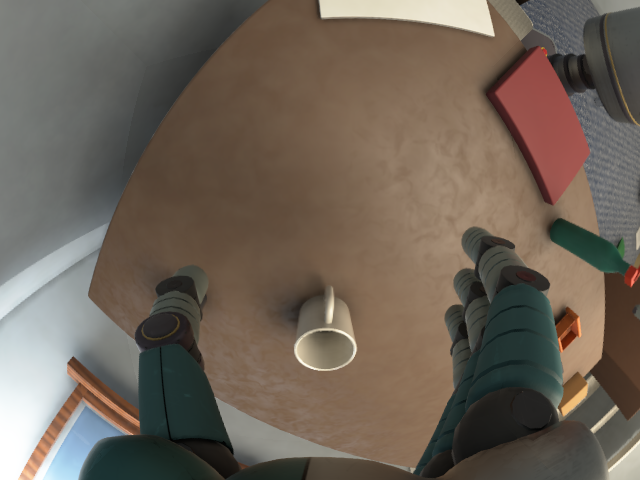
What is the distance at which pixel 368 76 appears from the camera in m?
0.296

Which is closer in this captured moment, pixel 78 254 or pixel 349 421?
pixel 349 421

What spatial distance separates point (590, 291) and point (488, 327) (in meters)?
0.819

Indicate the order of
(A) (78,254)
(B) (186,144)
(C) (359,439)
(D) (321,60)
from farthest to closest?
(A) (78,254)
(C) (359,439)
(B) (186,144)
(D) (321,60)

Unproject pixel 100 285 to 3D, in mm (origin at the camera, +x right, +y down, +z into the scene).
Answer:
(-491, 102, 420)

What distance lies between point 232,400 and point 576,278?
94.1 cm

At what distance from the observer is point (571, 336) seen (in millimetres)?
442

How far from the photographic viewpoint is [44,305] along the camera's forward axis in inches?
28.64

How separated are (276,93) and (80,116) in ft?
2.320

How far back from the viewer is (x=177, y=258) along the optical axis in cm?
39.3

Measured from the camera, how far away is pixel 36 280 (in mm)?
698

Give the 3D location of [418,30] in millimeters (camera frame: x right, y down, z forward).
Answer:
(143, -303, 265)

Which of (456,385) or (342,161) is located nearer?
(456,385)

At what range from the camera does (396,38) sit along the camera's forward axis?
27.2cm

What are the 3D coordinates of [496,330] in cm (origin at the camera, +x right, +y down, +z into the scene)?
(6.2, 3.2, 7.1)

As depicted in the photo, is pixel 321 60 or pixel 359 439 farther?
pixel 359 439

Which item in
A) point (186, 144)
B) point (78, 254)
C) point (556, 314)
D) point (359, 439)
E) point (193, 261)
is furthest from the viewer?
point (78, 254)

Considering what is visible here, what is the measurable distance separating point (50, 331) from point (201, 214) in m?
1.269

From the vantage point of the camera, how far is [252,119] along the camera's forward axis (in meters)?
0.317

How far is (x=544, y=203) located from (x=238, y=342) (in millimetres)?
655

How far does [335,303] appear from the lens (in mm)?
392

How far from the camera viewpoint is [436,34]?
0.868 feet

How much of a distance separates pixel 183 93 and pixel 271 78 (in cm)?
13.6
